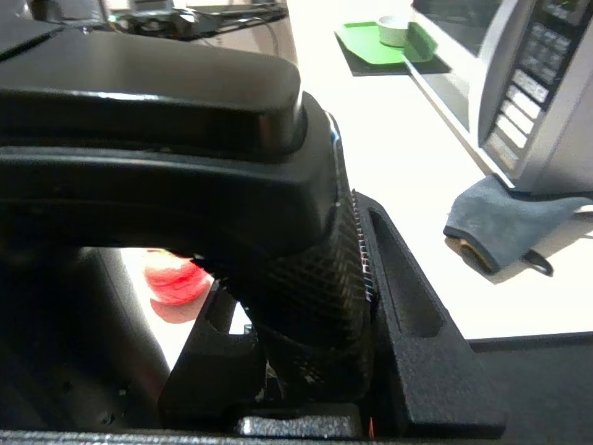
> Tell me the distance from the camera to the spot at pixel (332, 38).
1.040 metres.
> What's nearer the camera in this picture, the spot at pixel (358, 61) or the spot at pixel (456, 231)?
The spot at pixel (456, 231).
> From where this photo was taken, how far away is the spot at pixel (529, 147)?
0.495 metres.
